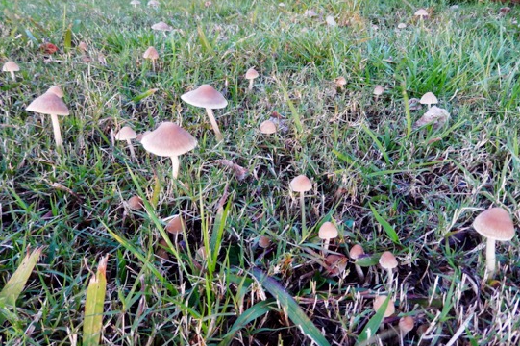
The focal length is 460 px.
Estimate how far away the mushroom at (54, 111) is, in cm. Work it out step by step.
Edges: (29, 104), (62, 146)
Physical span ≈ 4.4 cm
Span in pixels = sqrt((62 - 29)^2 + (146 - 104)^2) = 53 px
Distance = focal length * physical span / span in pixels = 460 * 4.4 / 53 = 38.2 cm
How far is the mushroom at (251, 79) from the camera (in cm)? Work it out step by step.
Edges: (257, 71), (248, 89)
Physical span ≈ 2.0 cm
Span in pixels = sqrt((257 - 248)^2 + (89 - 71)^2) = 20 px
Distance = focal length * physical span / span in pixels = 460 * 2.0 / 20 = 46.0 cm
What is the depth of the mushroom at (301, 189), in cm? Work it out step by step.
Edges: (291, 180), (305, 234)
Physical span ≈ 4.0 cm
Span in pixels = sqrt((305 - 291)^2 + (234 - 180)^2) = 56 px
Distance = focal length * physical span / span in pixels = 460 * 4.0 / 56 = 32.9 cm
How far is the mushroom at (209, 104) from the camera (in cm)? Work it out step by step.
Edges: (182, 94), (222, 138)
Physical span ≈ 5.0 cm
Span in pixels = sqrt((222 - 182)^2 + (138 - 94)^2) = 59 px
Distance = focal length * physical span / span in pixels = 460 * 5.0 / 59 = 39.0 cm
